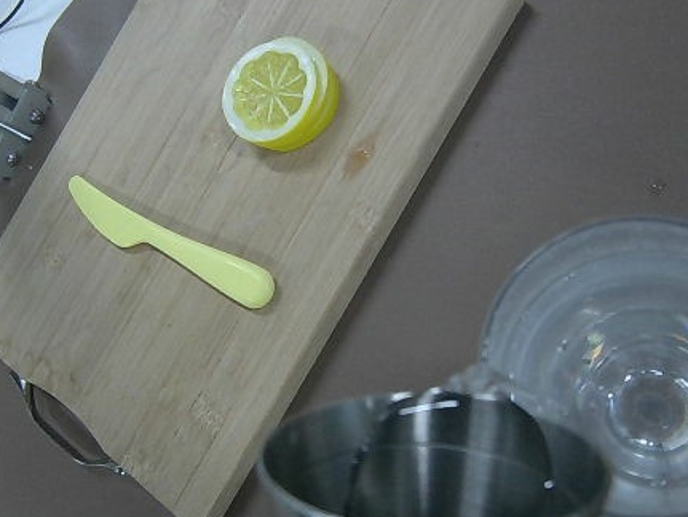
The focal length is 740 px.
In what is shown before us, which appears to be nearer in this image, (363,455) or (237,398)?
(363,455)

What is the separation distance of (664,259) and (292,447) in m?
0.099

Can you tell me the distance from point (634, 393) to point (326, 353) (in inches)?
8.71

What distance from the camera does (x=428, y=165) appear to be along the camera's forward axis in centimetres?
39.1

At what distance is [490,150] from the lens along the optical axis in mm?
384

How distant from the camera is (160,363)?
41.4 cm

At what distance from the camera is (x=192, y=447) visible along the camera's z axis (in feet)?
1.288

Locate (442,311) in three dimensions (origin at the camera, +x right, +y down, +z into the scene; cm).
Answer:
(5.0, 2.7, 37.2)

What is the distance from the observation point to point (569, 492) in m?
0.168

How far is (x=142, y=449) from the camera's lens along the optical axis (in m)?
0.405

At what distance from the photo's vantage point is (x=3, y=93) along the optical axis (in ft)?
1.617

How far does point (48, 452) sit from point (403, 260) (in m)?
0.251

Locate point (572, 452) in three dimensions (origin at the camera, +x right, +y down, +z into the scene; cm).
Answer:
(5.3, 4.5, 17.1)

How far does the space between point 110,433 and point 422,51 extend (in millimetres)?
271

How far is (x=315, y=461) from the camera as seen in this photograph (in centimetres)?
18.7

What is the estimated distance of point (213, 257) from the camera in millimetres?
408

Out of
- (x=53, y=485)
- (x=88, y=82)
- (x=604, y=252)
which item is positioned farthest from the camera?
(x=88, y=82)

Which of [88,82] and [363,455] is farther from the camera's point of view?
[88,82]

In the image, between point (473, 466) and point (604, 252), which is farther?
point (473, 466)

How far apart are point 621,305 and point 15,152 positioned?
45.4 cm

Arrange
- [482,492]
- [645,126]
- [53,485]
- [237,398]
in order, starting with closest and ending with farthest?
[482,492] → [645,126] → [237,398] → [53,485]

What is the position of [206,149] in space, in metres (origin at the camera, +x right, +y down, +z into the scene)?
(-0.080, -0.064, 0.440)
